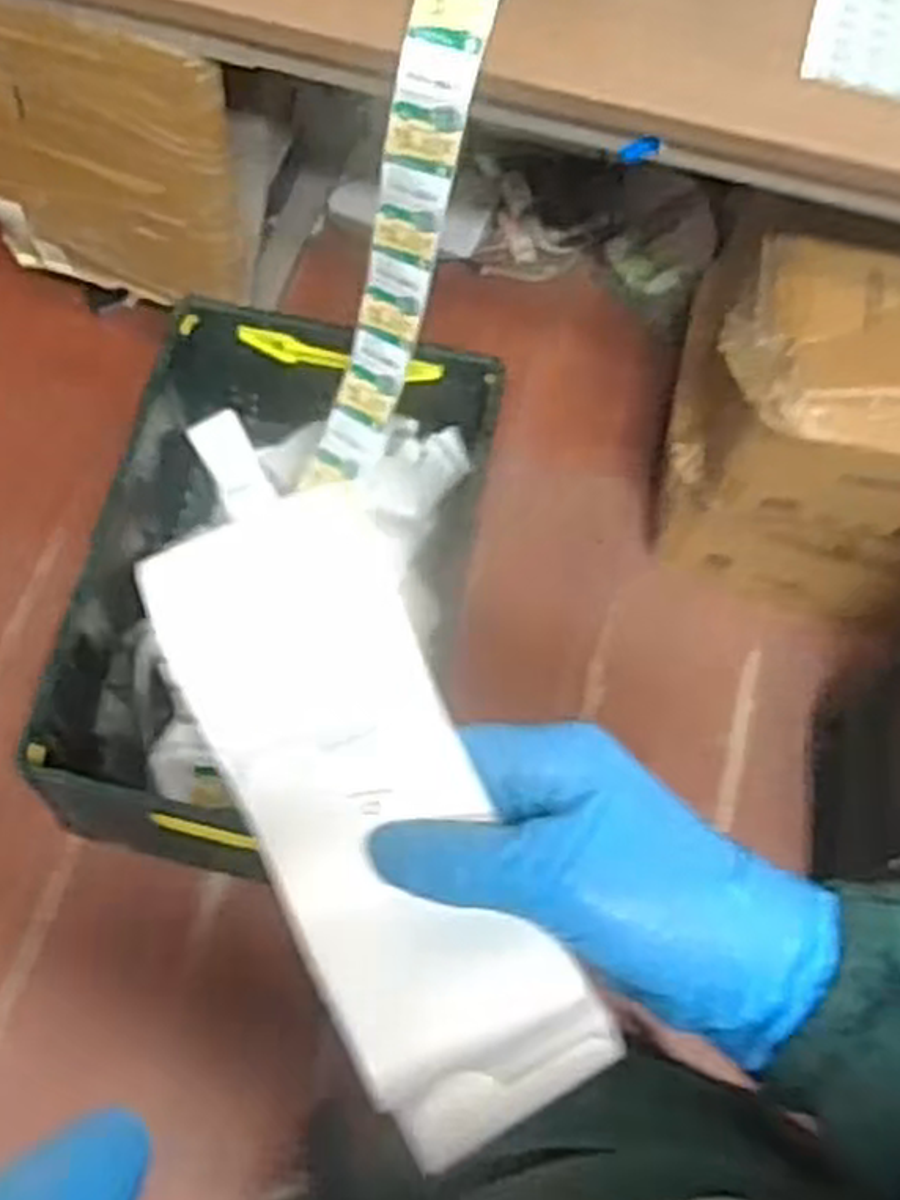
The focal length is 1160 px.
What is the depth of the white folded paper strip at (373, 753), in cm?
33.7
